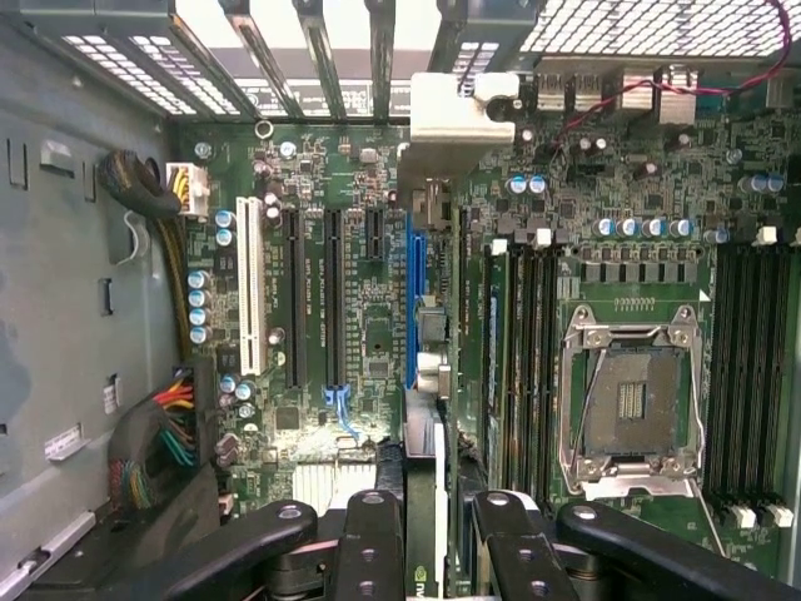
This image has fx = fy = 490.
Query: Which half, top or bottom, does the CPU socket occupy after the frame is given a three-quarter turn clockwise?
Result: Top.
Query: Which vertical edge of the frame is the closest one to the CPU socket, right or left?
Result: Right.
